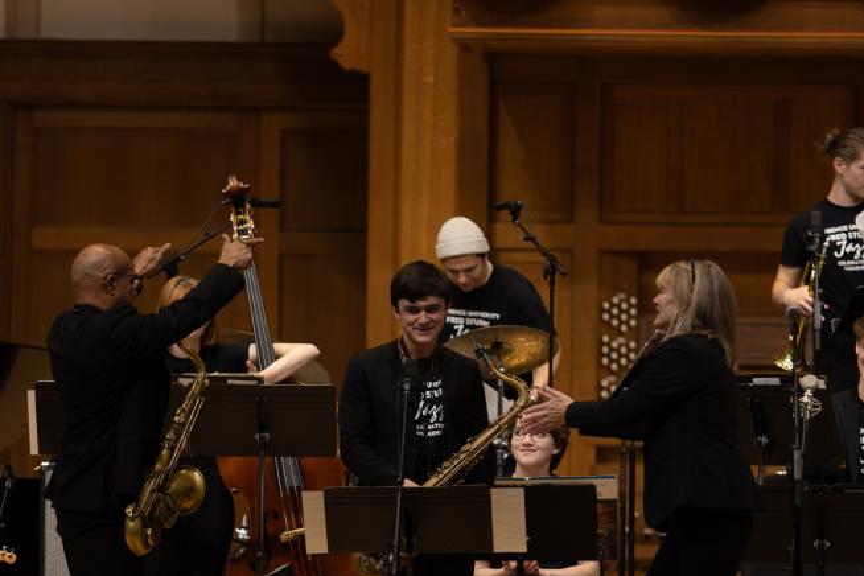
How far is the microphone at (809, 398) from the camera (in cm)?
1498.4
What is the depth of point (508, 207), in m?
17.789
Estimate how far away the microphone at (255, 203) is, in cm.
1557.0
